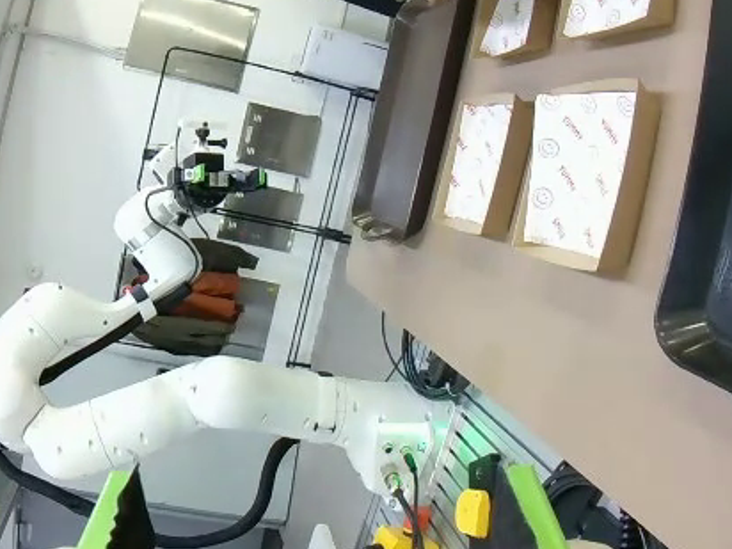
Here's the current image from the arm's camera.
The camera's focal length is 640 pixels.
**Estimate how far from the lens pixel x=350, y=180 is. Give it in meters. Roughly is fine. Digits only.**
4.51

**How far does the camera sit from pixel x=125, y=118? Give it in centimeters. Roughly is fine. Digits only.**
405

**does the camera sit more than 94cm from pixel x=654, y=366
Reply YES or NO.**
NO

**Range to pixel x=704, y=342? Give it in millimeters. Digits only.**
348

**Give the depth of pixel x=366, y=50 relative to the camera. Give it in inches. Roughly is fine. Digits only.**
170

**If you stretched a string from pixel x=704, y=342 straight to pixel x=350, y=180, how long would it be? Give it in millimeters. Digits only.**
4230

